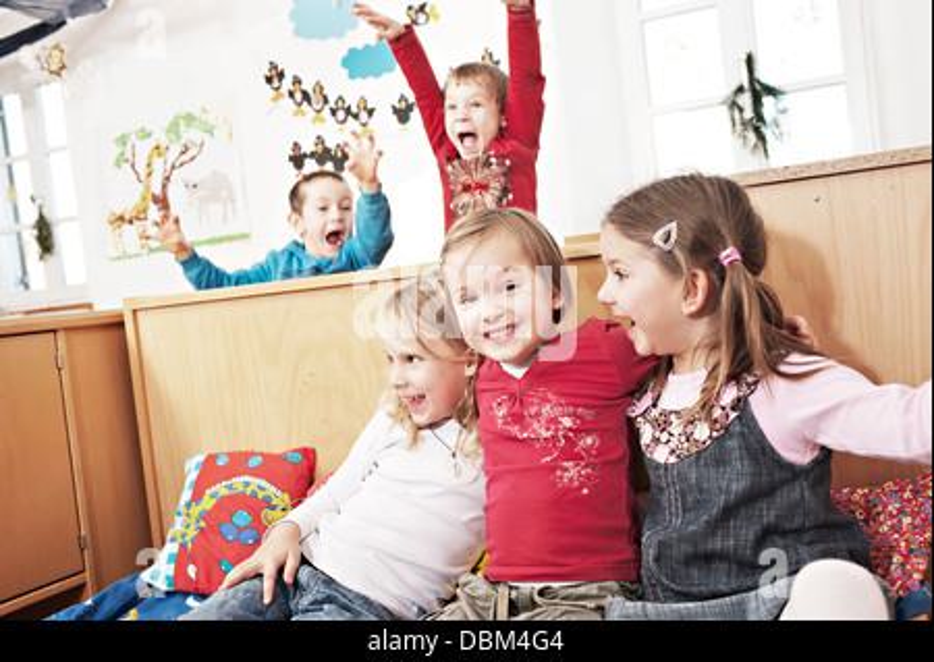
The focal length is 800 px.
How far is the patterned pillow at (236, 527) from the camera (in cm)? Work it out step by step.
Endpoints: (143, 582), (315, 451)
Real size ≈ 32.6 cm
Apparent size = √((315 − 143)² + (582 − 451)²) = 216 px
Depth = focal length × real size ÷ apparent size = 800 × 32.6 ÷ 216 = 120.7 cm
